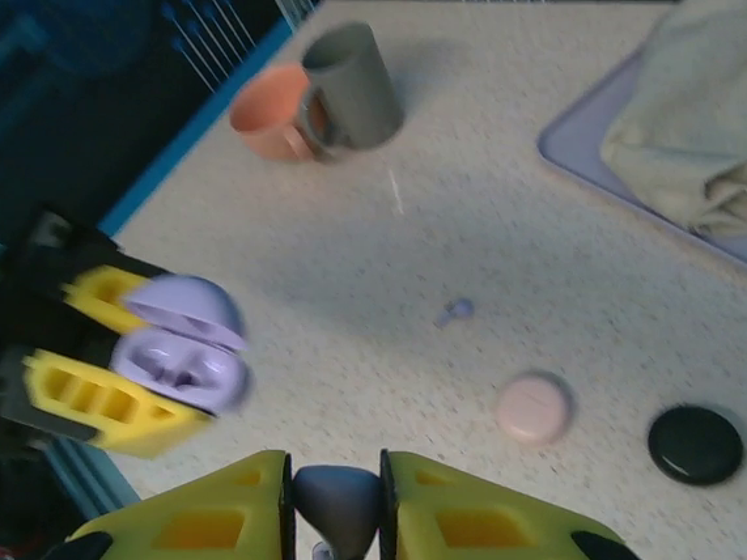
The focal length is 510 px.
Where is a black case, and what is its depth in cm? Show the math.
Location: (695, 442)
Edge pixels: (681, 482), (710, 409)
Span in pixels = √((710 - 681)² + (482 - 409)²) = 79 px
True span ≈ 4.8 cm
Depth = focal length · true span / span in pixels = 510 · 4.8 / 79 = 31.0 cm
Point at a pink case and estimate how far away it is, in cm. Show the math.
Location: (533, 407)
Edge pixels: (497, 410), (569, 410)
Span in pixels = 569 - 497 = 72 px
True span ≈ 4.7 cm
Depth = focal length · true span / span in pixels = 510 · 4.7 / 72 = 33.3 cm
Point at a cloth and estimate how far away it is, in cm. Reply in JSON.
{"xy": [695, 113], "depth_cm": 41.4}
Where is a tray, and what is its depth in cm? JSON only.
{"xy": [571, 145], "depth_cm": 47.4}
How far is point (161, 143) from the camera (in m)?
0.81
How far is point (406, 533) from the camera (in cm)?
6.3
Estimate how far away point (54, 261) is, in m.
0.20
